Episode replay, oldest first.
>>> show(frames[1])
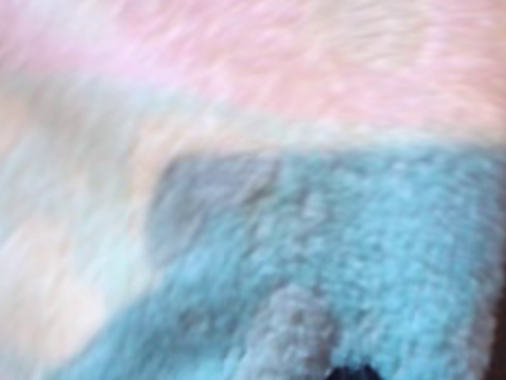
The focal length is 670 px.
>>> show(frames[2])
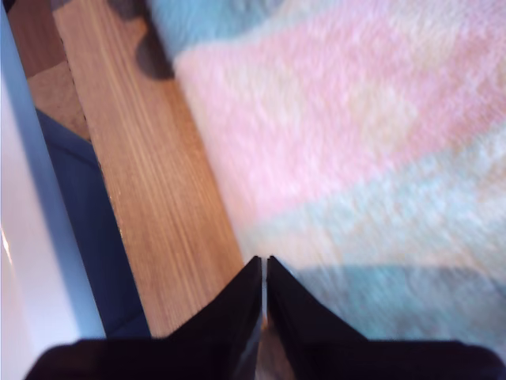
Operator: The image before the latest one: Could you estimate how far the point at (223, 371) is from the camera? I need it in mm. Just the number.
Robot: 136
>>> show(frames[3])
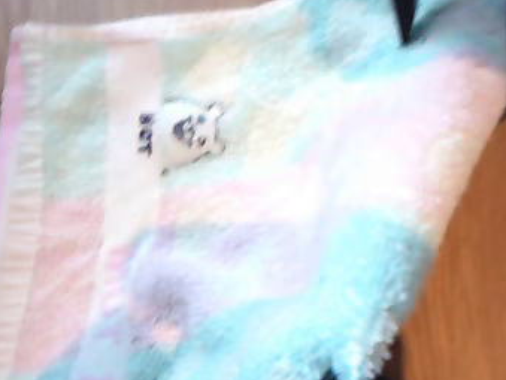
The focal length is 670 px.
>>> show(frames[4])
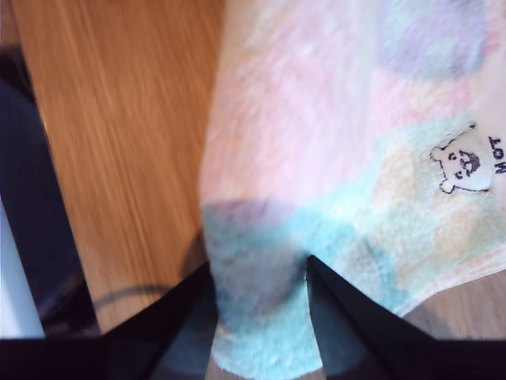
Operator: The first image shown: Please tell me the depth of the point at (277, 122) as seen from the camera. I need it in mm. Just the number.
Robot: 146
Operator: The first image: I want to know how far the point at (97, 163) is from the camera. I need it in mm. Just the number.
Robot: 157
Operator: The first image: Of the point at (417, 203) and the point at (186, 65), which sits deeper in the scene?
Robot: point at (186, 65)
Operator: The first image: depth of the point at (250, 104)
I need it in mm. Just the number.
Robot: 149
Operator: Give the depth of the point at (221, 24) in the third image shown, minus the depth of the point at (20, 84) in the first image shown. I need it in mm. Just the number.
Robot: 137
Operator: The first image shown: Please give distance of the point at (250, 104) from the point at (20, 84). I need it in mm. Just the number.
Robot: 58
